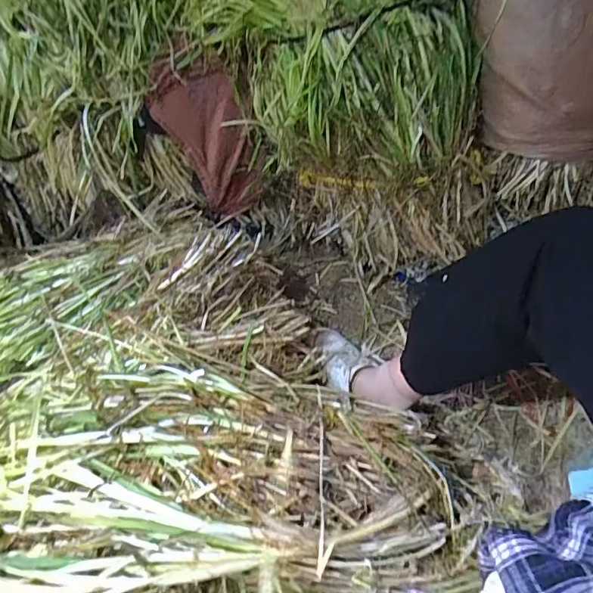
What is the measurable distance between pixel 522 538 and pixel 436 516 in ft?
0.86

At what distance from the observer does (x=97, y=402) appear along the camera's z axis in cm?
63.2

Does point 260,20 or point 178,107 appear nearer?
point 260,20

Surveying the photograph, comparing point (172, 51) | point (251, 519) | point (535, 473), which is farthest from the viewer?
point (172, 51)

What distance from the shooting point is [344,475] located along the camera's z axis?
1.923 ft

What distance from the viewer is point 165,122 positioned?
84.7 cm

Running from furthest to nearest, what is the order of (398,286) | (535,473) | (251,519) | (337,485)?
(398,286) → (535,473) → (337,485) → (251,519)

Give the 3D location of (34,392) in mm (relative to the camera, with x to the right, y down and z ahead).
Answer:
(-386, 141, 688)

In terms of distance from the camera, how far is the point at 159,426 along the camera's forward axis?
0.59 metres

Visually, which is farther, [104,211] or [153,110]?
[104,211]

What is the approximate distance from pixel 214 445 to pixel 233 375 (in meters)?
0.13

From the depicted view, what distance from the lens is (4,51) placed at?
2.696 feet

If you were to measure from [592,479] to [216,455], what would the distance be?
402 millimetres

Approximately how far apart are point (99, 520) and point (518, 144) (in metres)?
0.86

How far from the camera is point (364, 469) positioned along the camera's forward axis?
23.21 inches

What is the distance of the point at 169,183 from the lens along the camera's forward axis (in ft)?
3.13

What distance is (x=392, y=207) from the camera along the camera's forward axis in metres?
0.86

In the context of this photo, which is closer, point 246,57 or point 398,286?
point 246,57

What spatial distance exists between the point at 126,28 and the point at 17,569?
760mm

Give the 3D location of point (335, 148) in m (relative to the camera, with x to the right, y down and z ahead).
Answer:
(0.068, -0.258, 0.815)

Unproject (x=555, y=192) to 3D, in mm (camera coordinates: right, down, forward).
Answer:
(480, -193, 867)

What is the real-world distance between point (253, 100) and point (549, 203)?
1.962 feet

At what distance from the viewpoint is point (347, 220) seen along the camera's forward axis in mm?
901
